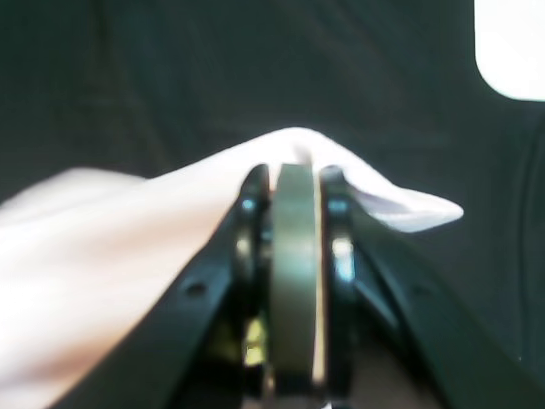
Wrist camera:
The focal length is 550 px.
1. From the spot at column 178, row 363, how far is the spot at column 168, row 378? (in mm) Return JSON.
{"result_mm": 3}
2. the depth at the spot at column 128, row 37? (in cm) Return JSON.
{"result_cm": 35.8}
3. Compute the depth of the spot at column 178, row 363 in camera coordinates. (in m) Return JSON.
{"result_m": 0.068}
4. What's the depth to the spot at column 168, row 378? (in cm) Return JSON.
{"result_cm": 6.6}
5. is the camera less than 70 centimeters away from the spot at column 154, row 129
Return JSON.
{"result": true}
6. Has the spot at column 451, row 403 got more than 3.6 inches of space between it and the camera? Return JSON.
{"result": false}
